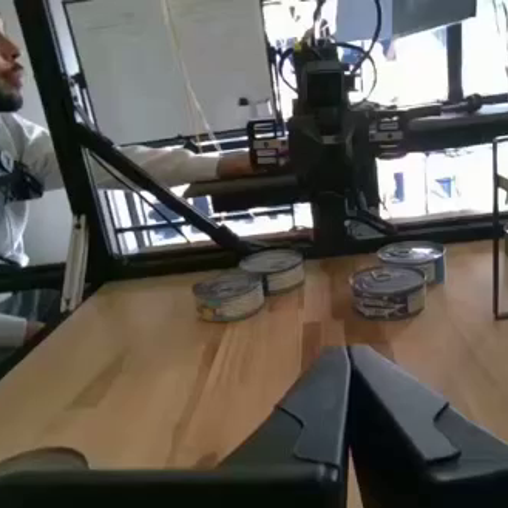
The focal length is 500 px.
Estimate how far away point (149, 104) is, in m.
2.333
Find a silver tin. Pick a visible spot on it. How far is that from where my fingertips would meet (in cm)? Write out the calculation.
Where the fingertips would meet: pixel (353, 364), depth ≈ 10.9 cm
Silver tin: pixel (420, 255), depth ≈ 62.2 cm
Ahead = object depth − fingertip depth = 62.2 − 10.9 = 51.3 cm
Right of the fingertips ≈ 13.3 cm
Down from the fingertips ≈ -4.8 cm
Total distance = √(ahead² + right² + down²) = √(51.3² + 13.3² + (-4.8)²) = 53.2 cm
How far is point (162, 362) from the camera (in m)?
0.510
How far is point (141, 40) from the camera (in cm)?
223.9
